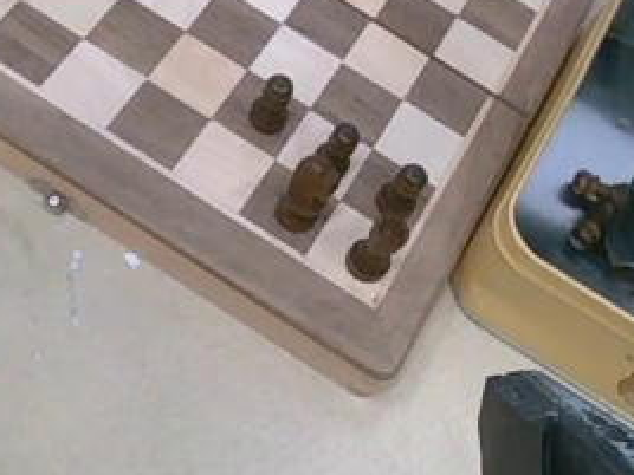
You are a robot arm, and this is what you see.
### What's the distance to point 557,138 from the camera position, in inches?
Approximately 18.8 inches.

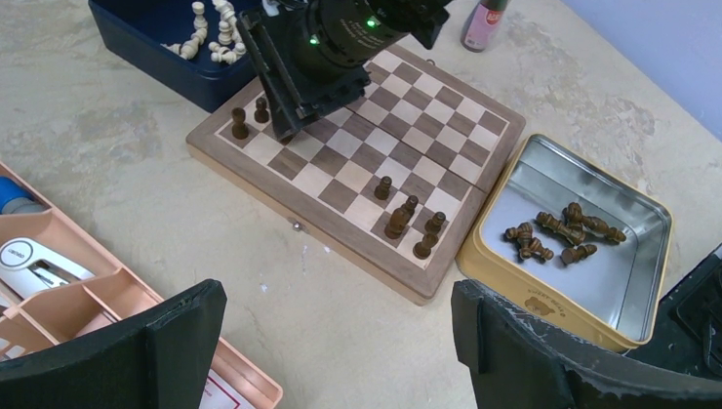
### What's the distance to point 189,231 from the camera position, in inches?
Approximately 15.6 inches.

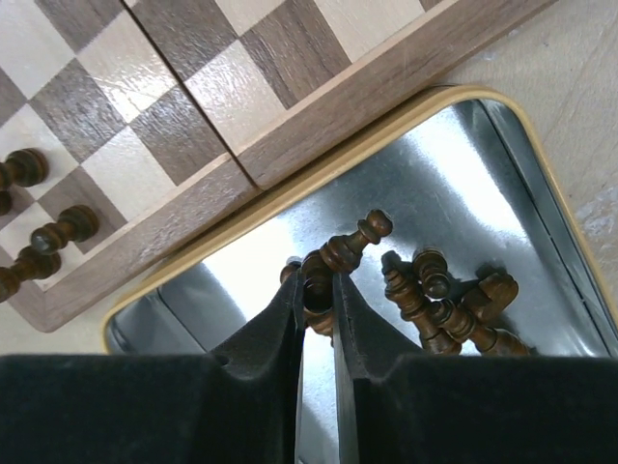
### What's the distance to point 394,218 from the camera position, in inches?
Approximately 7.6 inches.

